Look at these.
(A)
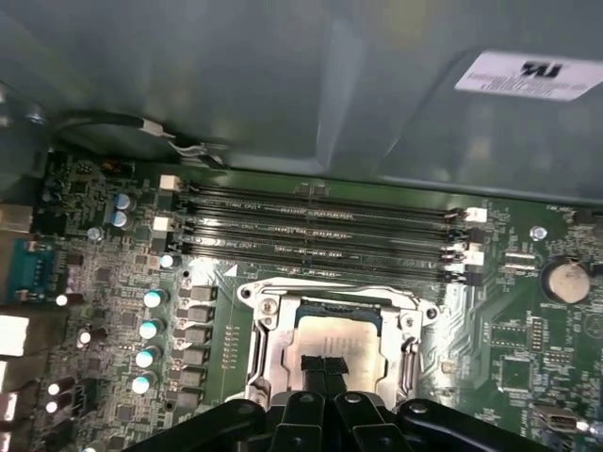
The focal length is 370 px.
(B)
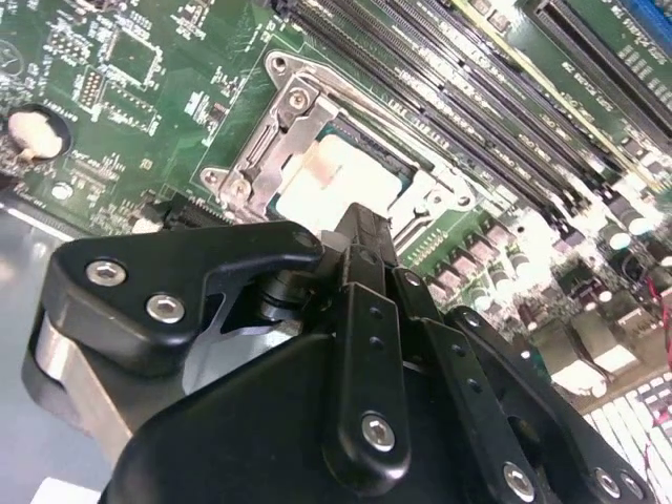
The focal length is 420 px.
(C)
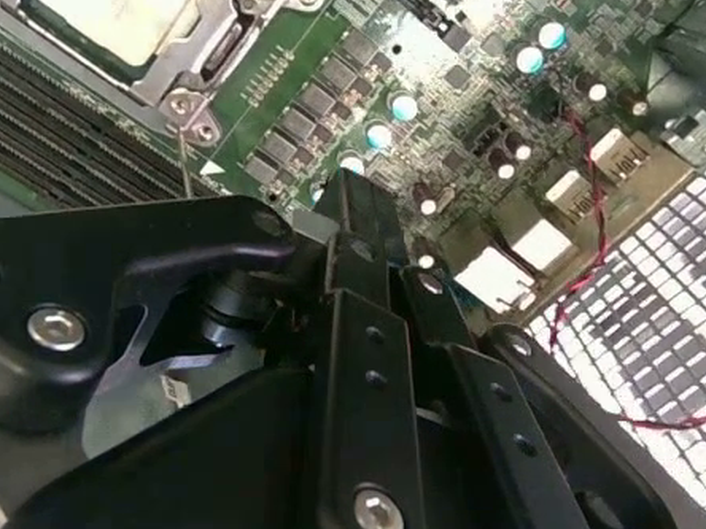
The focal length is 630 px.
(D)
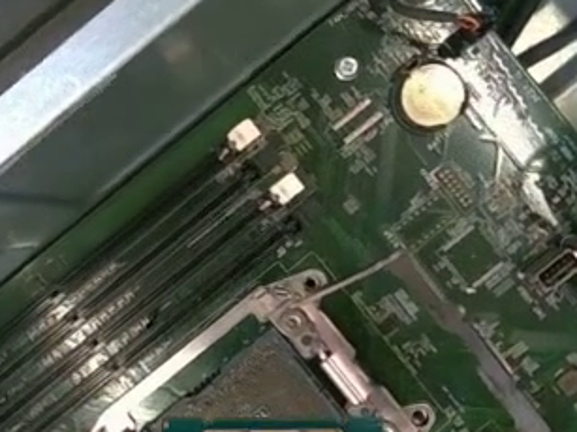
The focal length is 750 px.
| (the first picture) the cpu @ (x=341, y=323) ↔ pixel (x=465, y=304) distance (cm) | 7 |
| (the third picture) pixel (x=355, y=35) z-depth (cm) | 19 |
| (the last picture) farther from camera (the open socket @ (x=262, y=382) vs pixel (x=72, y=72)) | open socket @ (x=262, y=382) |
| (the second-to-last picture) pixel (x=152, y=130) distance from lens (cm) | 21 |
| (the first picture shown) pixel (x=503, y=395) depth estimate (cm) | 19 |
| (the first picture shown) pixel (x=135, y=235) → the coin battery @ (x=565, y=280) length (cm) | 22 |
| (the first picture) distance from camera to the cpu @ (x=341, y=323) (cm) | 18 |
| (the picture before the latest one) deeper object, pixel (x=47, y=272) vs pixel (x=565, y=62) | pixel (x=565, y=62) |
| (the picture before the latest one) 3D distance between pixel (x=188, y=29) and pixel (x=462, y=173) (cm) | 10 |
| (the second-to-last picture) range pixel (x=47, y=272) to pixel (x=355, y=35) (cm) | 14 |
